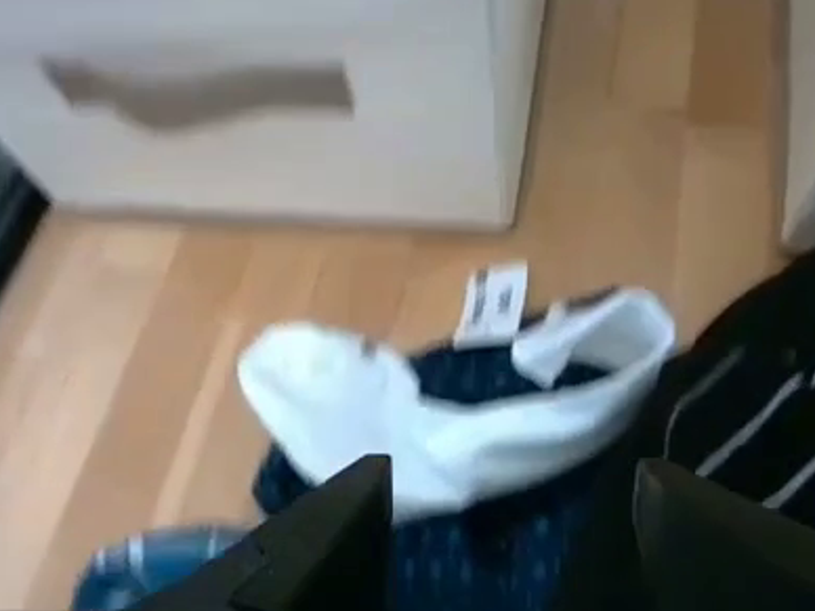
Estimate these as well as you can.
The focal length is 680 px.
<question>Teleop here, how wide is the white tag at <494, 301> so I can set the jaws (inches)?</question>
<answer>approx. 1.3 inches</answer>
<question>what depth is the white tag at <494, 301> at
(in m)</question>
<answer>approx. 0.352 meters</answer>
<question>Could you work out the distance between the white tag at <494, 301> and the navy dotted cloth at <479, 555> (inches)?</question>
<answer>approx. 5.5 inches</answer>
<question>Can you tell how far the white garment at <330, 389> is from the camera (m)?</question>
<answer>approx. 0.319 meters</answer>
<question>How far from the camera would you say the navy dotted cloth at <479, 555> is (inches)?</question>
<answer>approx. 10.5 inches</answer>
